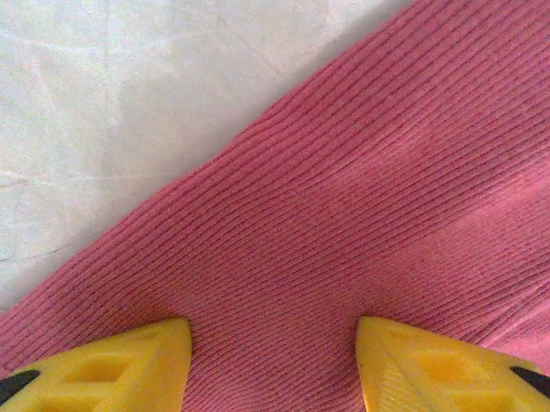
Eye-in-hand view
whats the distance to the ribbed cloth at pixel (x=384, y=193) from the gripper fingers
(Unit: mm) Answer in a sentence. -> From the fingertips, the distance to the ribbed cloth at pixel (x=384, y=193) comes to 49 millimeters.
